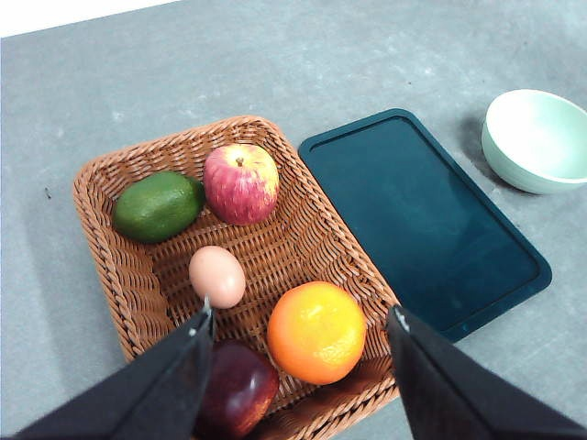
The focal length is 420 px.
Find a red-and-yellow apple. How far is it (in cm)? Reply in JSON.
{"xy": [240, 182], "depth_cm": 36.3}
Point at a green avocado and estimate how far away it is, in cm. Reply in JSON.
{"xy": [158, 206], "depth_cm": 36.3}
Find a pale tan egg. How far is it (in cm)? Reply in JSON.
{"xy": [218, 277], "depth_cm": 34.5}
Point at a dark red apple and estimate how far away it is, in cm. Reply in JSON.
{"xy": [240, 390], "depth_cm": 28.1}
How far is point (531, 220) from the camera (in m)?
0.470
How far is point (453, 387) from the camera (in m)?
0.083
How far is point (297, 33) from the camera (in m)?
0.621
